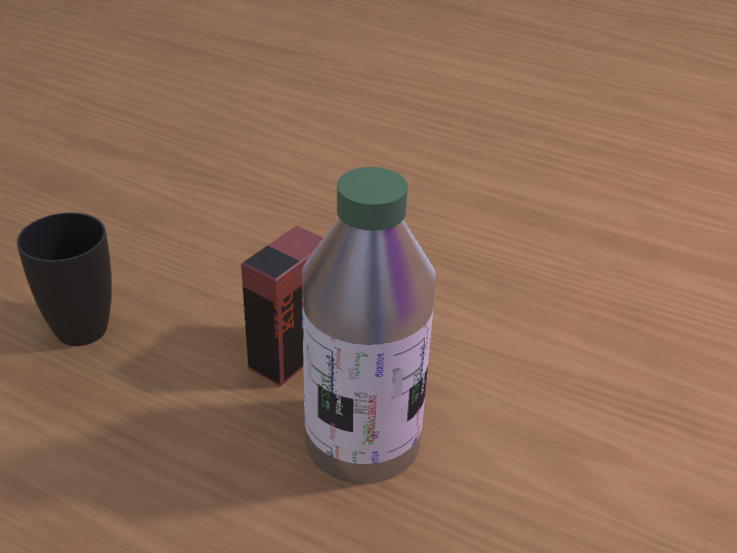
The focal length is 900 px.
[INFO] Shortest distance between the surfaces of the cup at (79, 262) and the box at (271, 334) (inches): 3.3
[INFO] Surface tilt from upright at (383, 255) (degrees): 29
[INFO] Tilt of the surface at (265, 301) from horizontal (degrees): 90
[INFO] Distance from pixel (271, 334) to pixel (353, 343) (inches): 3.9
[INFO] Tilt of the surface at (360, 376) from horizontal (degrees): 90
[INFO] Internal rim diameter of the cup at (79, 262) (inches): 1.7
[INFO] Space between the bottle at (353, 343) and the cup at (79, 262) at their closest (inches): 5.2
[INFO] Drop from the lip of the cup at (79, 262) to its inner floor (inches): 2.6
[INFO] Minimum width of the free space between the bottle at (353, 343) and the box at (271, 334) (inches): 1.1
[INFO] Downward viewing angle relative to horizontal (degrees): 37
